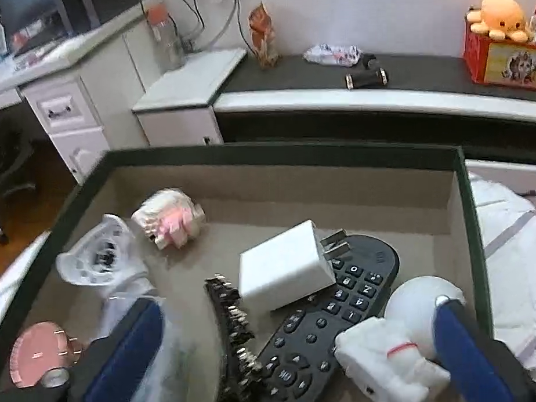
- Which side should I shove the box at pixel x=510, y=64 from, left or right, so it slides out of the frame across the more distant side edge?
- right
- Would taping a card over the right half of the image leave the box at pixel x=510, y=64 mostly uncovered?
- no
